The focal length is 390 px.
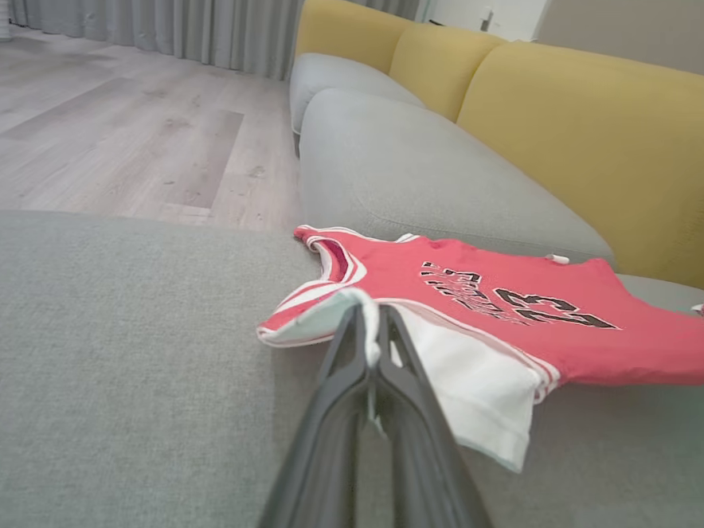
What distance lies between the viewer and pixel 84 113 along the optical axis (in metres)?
1.626

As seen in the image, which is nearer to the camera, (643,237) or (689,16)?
(643,237)

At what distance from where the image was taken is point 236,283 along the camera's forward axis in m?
0.314

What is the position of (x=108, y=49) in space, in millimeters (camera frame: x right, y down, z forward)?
(-1682, -1483, 2781)

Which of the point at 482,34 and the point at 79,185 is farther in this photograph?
the point at 482,34

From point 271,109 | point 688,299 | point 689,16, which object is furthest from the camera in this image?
point 271,109

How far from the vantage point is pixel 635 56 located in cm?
117.2

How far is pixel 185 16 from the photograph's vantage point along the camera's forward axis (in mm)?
3013

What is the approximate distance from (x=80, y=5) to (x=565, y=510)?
3.913 metres

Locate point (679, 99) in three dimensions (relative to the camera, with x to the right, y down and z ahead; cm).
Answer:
(64.3, -32.6, 73.2)

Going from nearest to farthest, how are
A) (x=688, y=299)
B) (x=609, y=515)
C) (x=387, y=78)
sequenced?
(x=609, y=515) < (x=688, y=299) < (x=387, y=78)

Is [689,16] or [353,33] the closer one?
[689,16]

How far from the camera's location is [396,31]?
2.470 metres

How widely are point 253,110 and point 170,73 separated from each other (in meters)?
0.781

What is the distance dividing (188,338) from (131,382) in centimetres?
4.3

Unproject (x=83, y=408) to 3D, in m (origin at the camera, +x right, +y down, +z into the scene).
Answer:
(-0.137, 0.074, 0.197)

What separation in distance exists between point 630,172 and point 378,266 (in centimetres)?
73.6

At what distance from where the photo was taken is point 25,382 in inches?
8.00

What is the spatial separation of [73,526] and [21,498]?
2.6cm

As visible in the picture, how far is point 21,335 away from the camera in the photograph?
0.229 m

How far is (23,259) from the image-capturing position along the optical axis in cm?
29.5

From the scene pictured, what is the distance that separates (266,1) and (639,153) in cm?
312.5

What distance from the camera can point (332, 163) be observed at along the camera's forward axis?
0.839m
